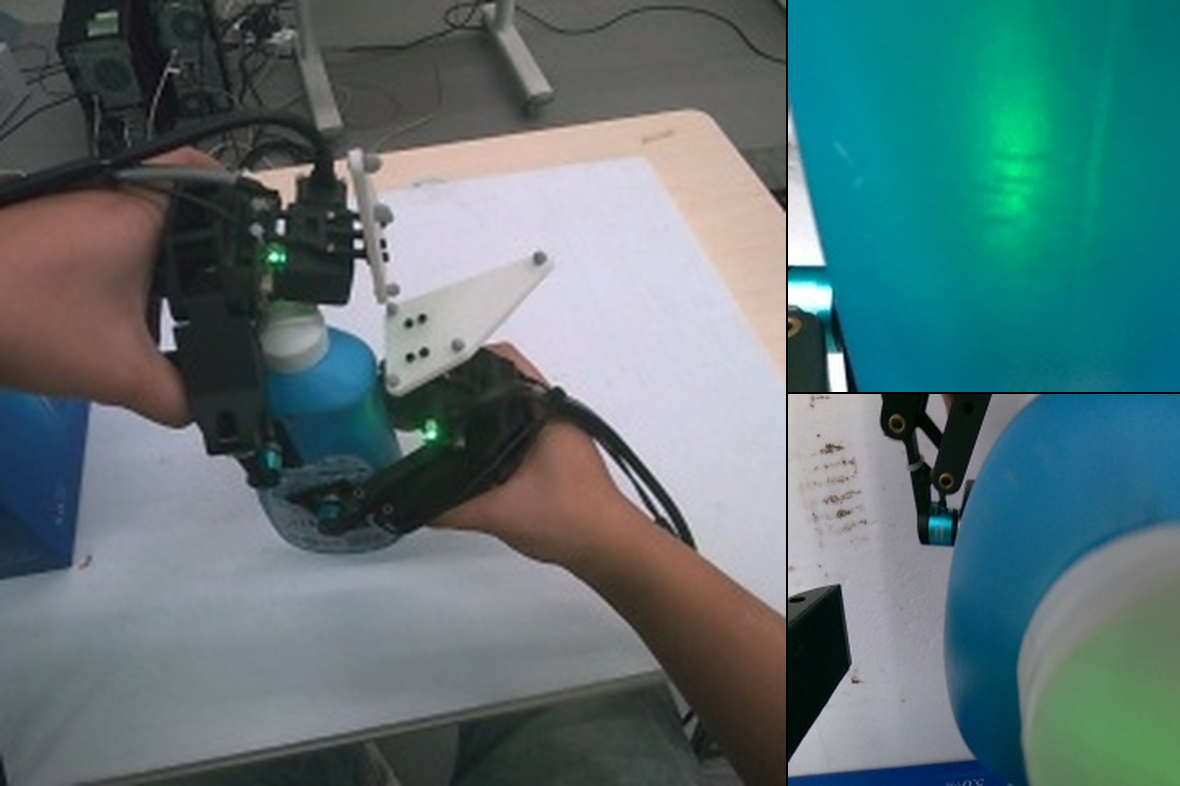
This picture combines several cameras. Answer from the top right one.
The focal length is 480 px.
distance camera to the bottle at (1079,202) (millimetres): 46
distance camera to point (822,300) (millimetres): 86
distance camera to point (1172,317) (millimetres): 54
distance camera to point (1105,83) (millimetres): 41
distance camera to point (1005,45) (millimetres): 40
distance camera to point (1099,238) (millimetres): 48
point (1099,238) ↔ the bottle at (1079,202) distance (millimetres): 5
